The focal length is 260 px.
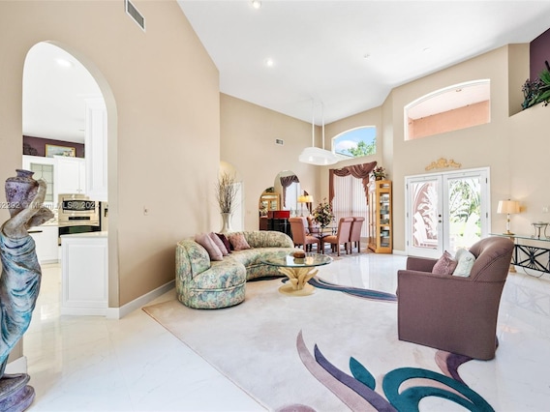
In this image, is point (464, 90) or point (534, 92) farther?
point (464, 90)

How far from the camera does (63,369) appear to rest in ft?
7.02

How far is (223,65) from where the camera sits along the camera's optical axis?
19.8 ft

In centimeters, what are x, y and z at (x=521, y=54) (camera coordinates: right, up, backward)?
(489, 301, -504)

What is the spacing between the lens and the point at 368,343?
2407mm

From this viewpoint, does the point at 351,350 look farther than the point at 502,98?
No

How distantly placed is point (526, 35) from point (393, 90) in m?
2.69

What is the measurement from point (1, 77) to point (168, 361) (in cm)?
242

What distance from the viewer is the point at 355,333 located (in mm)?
2617

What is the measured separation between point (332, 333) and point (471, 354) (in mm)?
1167

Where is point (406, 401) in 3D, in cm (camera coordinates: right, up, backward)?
(84, -126, -166)

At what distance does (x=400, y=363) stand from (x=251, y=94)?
23.4ft

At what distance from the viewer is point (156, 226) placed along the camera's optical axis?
3836mm

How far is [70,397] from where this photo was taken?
5.94ft

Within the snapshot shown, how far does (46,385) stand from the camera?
6.40ft

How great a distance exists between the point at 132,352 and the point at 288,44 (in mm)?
5526

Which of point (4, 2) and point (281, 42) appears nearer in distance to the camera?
point (4, 2)

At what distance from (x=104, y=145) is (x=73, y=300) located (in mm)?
1918

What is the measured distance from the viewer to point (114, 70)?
10.2 ft

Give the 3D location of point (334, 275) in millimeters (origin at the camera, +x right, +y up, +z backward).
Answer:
(1132, -1307, -4945)

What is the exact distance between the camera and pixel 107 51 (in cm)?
301

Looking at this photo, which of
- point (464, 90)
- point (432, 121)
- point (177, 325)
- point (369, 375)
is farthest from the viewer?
point (432, 121)

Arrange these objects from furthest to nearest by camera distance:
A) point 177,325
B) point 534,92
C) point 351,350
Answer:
1. point 534,92
2. point 177,325
3. point 351,350
